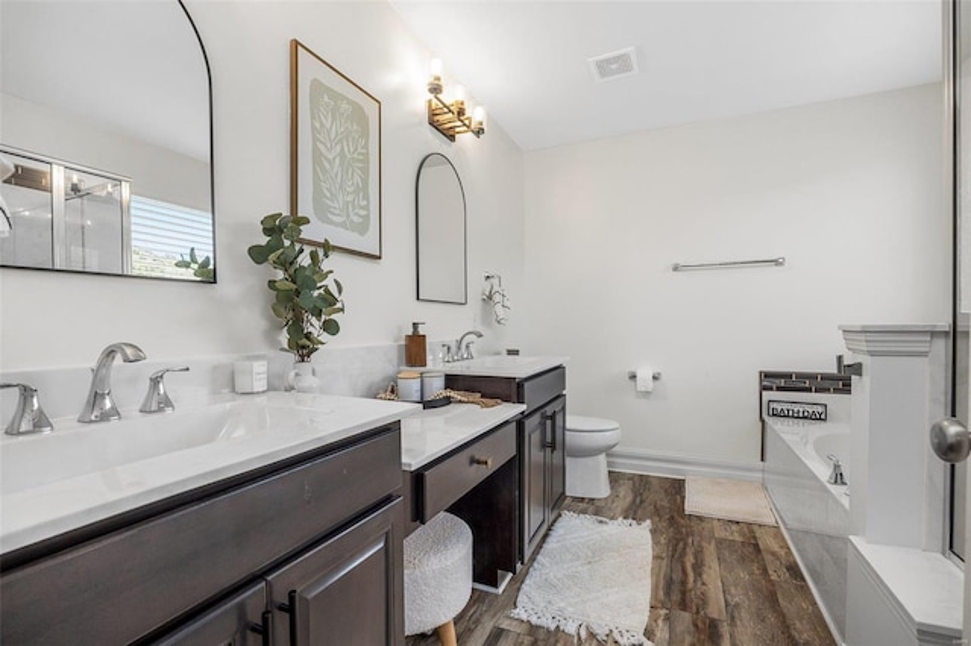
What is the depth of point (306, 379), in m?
1.298
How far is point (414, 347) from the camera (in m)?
1.834
